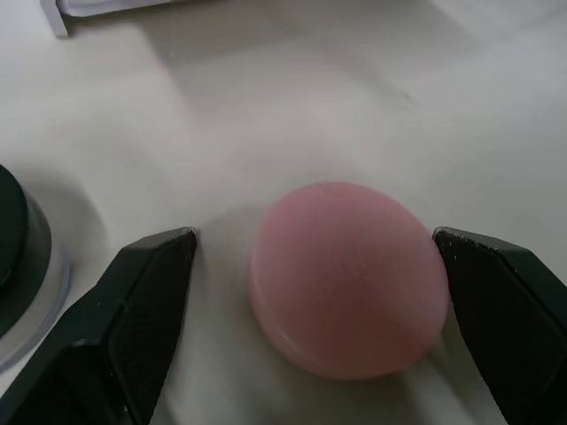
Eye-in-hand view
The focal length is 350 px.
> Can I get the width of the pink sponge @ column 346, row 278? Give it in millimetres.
about 50 mm
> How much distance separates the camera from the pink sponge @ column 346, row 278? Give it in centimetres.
about 8.6 cm
